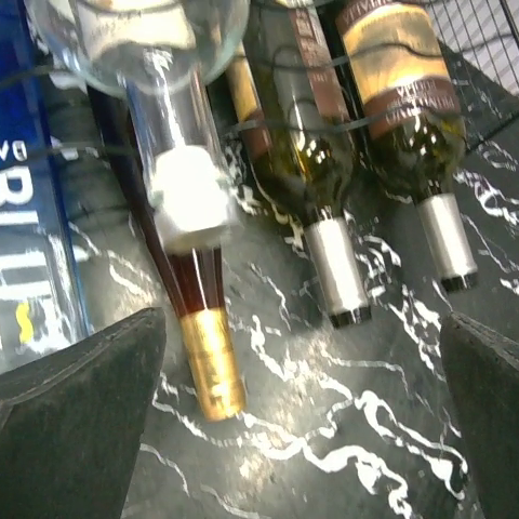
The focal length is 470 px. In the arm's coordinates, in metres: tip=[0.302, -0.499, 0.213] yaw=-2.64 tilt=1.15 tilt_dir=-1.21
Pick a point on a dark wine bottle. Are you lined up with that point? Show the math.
Dark wine bottle: pixel (287, 91)
Going straight down, the gripper lands at: (232, 349)
Gap right in the image ≈ 0.023 m
Gap up in the image ≈ 0.160 m
Image right, in the arm's axes = (cos(yaw), sin(yaw)) = (cos(-2.64), sin(-2.64)) = (-0.877, -0.481)
Image up, in the arm's axes = (-sin(yaw), cos(yaw)) = (0.481, -0.877)
Move = gap right * image right + gap up * image up = 0.023 * (-0.877, -0.481) + 0.160 * (0.481, -0.877) = (0.057, -0.151) m
Goal = tip + move = (0.302, -0.499) + (0.057, -0.151) = (0.359, -0.650) m
Distance to move = sqrt(0.057^2 + (-0.151)^2) = 0.161 m
Lined up (within 0.02 m)? 0.161 >= 0.02, so no
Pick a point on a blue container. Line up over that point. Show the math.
Blue container: pixel (12, 303)
Going straight down, the gripper lands at: (232, 349)
Gap right in the image ≈ -0.113 m
Gap up in the image ≈ 0.017 m
Image right, in the arm's axes = (cos(yaw), sin(yaw)) = (cos(-2.64), sin(-2.64)) = (-0.877, -0.481)
Image up, in the arm's axes = (-sin(yaw), cos(yaw)) = (0.481, -0.877)
Move = gap right * image right + gap up * image up = -0.113 * (-0.877, -0.481) + 0.017 * (0.481, -0.877) = (0.107, 0.039) m
Goal = tip + move = (0.302, -0.499) + (0.107, 0.039) = (0.409, -0.460) m
Distance to move = sqrt(0.107^2 + 0.039^2) = 0.114 m
Lined up to begin with (within 0.02 m)? 0.114 >= 0.02, so no
